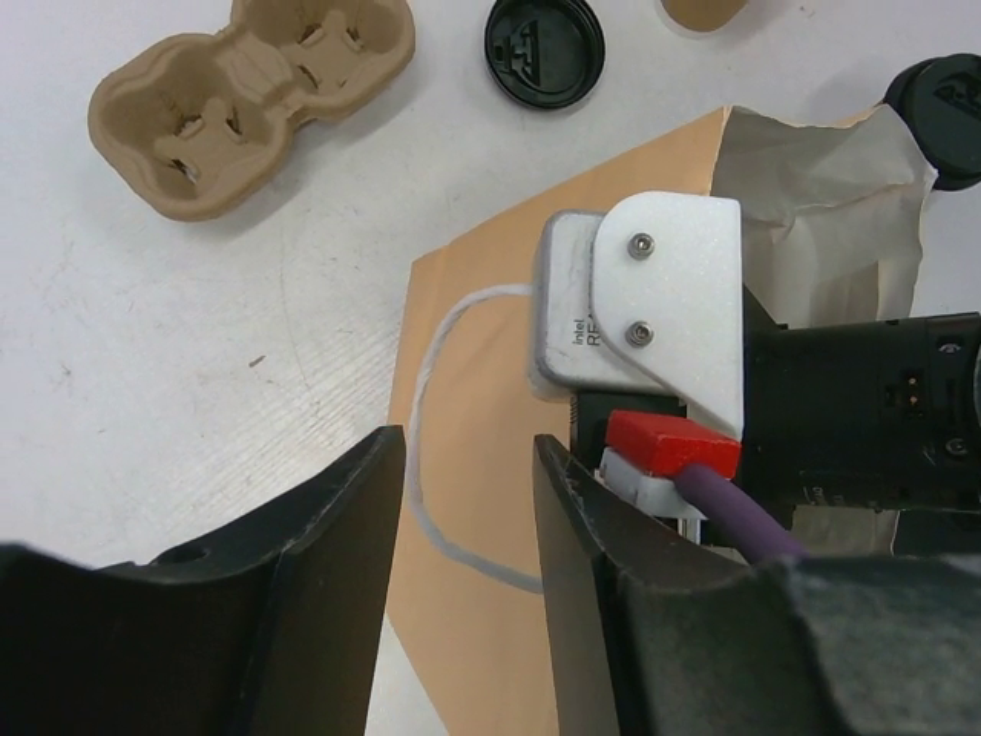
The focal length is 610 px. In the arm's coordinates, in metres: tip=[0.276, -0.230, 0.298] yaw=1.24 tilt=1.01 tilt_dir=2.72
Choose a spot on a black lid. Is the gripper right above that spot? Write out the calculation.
Black lid: pixel (543, 45)
Spot straight below the gripper: (440, 444)
Gap right in the image: about 0.079 m
Gap up in the image: about 0.299 m
Image right, in the arm's axes = (cos(yaw), sin(yaw)) = (cos(1.24), sin(1.24)) = (0.325, 0.946)
Image up, in the arm's axes = (-sin(yaw), cos(yaw)) = (-0.946, 0.325)
Move = gap right * image right + gap up * image up = 0.079 * (0.325, 0.946) + 0.299 * (-0.946, 0.325) = (-0.257, 0.172) m
Goal = tip + move = (0.276, -0.230) + (-0.257, 0.172) = (0.019, -0.058) m
Distance to move = sqrt((-0.257)^2 + 0.172^2) = 0.309 m
Lined up (within 0.02 m)? 0.309 >= 0.02, so no
